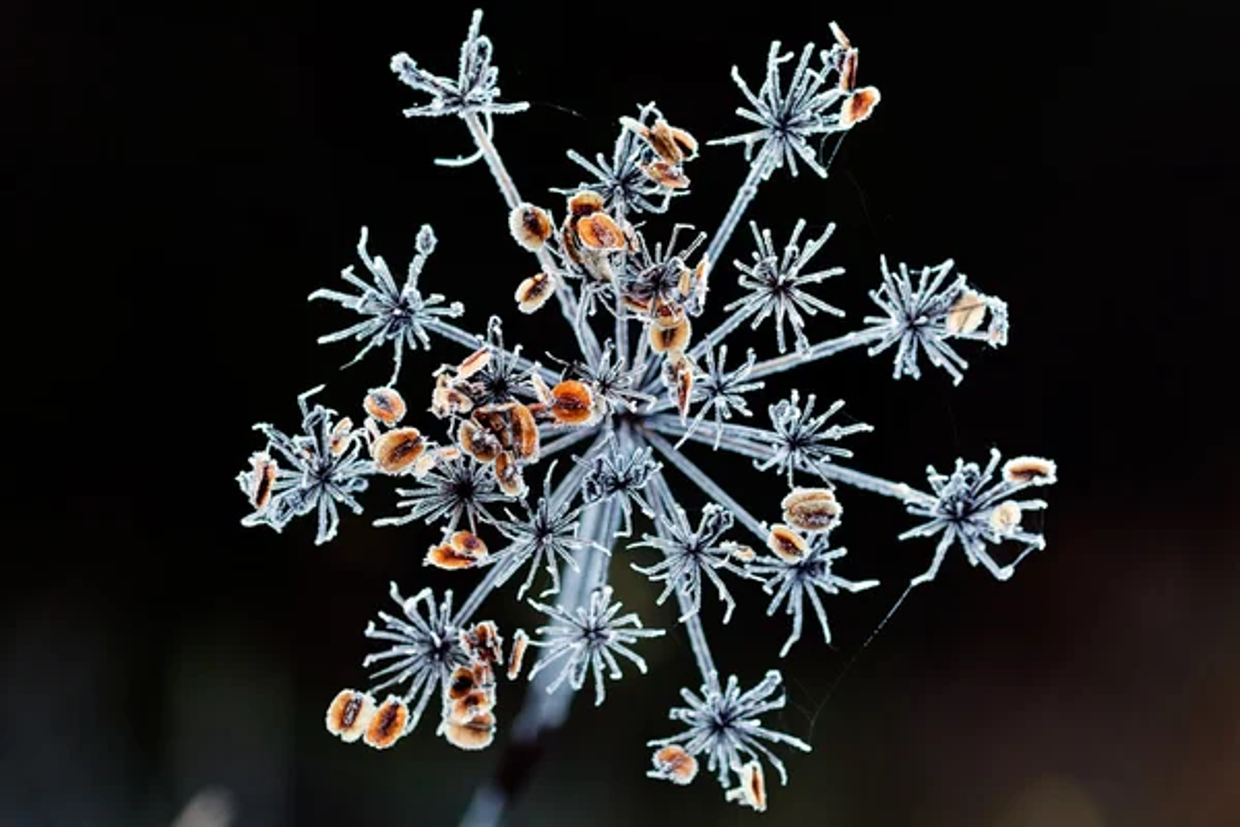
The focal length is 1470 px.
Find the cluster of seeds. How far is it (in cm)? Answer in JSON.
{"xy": [455, 697], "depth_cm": 18.8}
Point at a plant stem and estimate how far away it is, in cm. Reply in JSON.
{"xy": [542, 253], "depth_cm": 18.5}
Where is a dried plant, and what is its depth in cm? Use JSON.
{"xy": [629, 429], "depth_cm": 19.4}
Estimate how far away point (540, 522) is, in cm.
18.3
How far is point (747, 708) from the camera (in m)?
0.194
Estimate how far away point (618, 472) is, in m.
0.180
